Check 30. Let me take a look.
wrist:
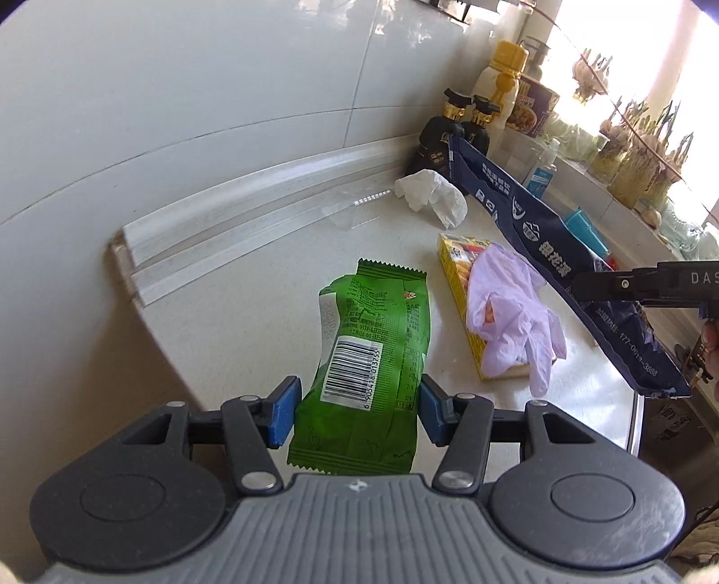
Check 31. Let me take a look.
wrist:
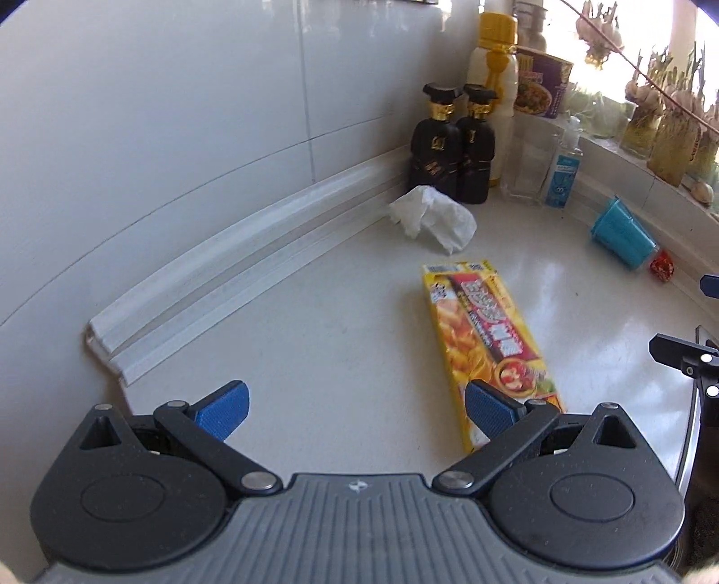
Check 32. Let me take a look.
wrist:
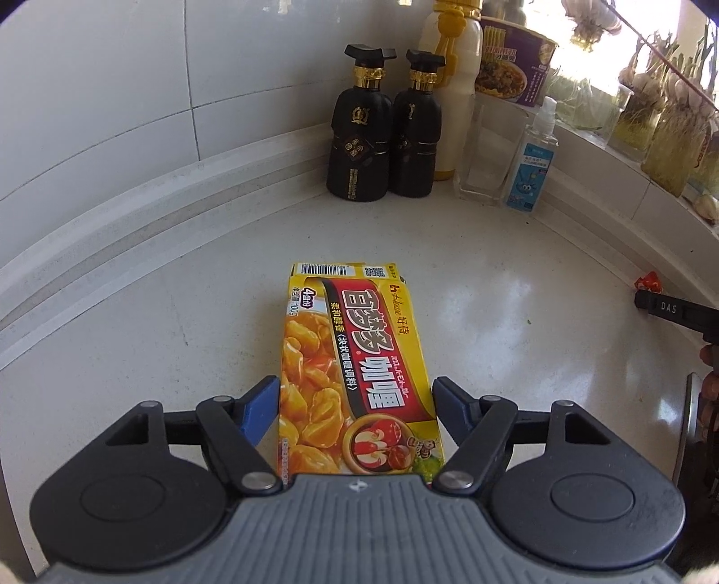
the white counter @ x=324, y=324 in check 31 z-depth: 27.7 cm.
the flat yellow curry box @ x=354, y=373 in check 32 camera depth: 16.4 cm.
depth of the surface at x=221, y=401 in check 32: 9.7 cm.
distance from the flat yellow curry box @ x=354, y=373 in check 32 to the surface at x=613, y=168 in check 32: 34.9 cm.
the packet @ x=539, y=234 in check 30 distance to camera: 19.4 cm.
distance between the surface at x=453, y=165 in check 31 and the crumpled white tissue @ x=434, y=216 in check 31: 8.3 cm.
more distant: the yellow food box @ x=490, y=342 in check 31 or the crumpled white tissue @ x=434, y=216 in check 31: The crumpled white tissue.
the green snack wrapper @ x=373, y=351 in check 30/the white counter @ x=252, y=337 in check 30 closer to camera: The green snack wrapper.
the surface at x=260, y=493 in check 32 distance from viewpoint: 5.6 cm.
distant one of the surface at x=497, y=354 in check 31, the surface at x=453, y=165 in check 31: The surface at x=453, y=165 in check 31.
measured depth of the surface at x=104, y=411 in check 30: 27.0 cm.
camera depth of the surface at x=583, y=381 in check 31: 23.0 cm.
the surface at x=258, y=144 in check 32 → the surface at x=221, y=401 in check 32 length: 25.0 cm.
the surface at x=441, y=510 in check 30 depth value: 5.0 cm.
